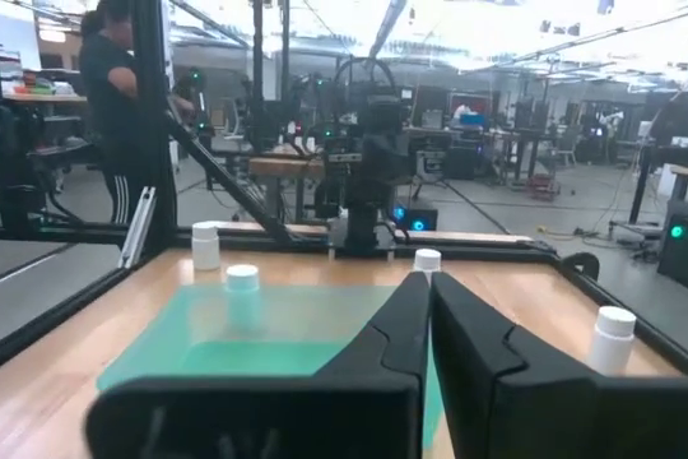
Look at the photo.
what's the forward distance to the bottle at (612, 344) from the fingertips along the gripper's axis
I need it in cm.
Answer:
The bottle at (612, 344) is 27.0 centimetres ahead.
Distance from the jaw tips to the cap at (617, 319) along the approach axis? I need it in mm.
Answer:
Roughly 280 millimetres.
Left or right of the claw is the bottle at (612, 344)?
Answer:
The bottle at (612, 344)? right.
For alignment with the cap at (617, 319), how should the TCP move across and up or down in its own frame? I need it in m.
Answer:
It's 0.228 metres to the right and 0.183 metres down in the gripper's frame.
